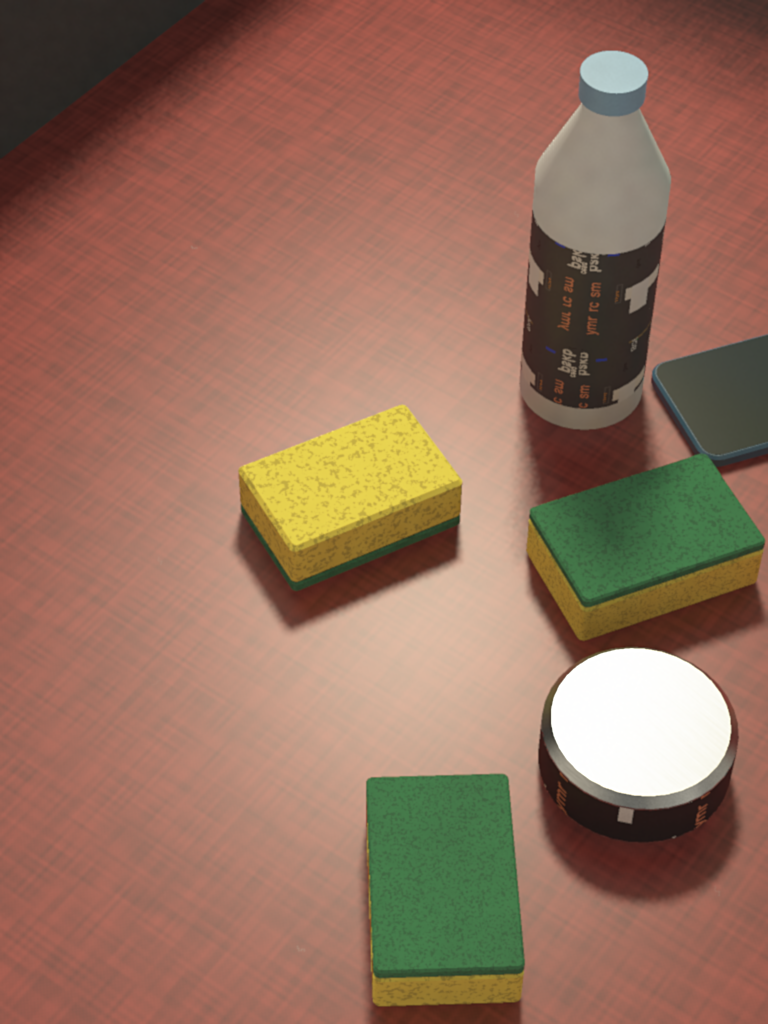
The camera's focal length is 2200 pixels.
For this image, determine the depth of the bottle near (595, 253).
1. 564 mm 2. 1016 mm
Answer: 2
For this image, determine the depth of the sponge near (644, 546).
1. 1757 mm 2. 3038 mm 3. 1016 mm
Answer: 3
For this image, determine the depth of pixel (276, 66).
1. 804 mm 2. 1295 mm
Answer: 2
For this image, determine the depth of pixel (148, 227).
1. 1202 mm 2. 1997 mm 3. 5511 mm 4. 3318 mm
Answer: 1
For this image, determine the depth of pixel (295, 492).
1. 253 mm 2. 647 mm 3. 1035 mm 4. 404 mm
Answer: 3
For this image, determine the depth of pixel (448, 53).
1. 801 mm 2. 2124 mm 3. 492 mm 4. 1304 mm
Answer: 4
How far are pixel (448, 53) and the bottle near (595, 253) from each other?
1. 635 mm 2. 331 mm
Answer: 2
